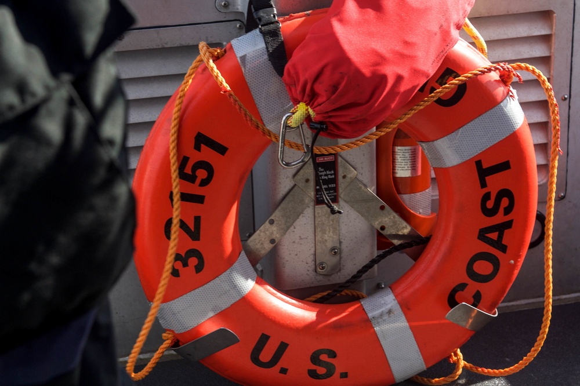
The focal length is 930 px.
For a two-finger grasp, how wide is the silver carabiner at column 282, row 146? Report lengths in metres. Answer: 0.05 m, roughly.
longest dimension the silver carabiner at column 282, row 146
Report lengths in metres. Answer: Around 0.09 m long.
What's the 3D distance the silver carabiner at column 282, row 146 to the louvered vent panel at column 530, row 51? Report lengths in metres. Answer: About 0.75 m, straight-line.
